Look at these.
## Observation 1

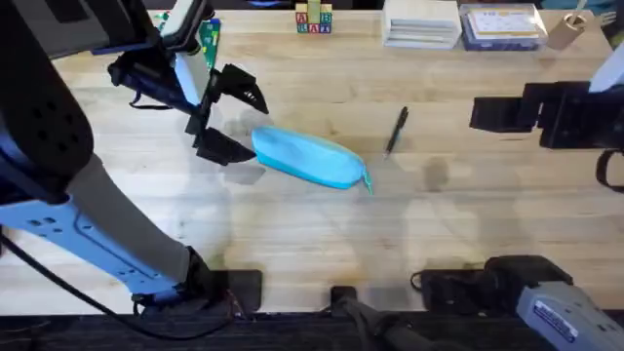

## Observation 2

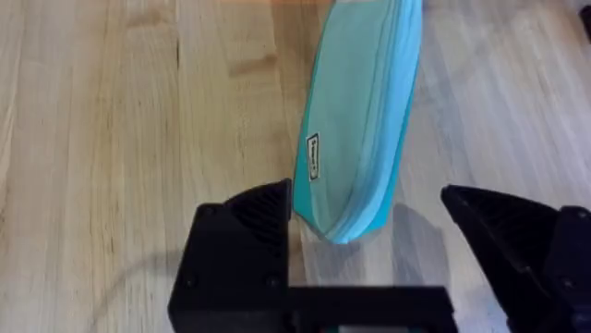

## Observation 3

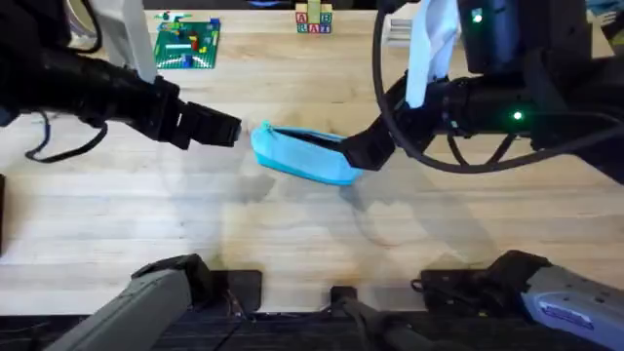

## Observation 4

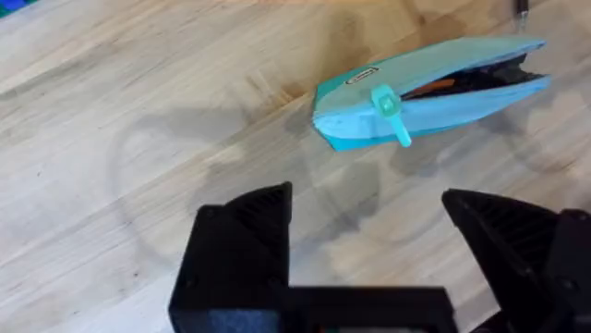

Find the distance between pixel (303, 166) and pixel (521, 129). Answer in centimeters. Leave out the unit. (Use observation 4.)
28.4
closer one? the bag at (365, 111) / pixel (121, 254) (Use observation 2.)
bag at (365, 111)
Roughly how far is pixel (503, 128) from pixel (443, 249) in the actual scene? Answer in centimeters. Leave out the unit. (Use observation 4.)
16.7
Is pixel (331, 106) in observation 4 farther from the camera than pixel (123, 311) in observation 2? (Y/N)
Y
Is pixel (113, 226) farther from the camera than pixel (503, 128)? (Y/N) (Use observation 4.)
N
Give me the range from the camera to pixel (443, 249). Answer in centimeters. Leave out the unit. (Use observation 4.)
41.2
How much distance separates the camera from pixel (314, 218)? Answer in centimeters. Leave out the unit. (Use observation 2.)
25.5
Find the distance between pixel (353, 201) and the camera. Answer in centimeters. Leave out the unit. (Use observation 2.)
21.0
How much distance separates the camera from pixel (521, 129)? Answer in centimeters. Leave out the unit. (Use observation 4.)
42.3
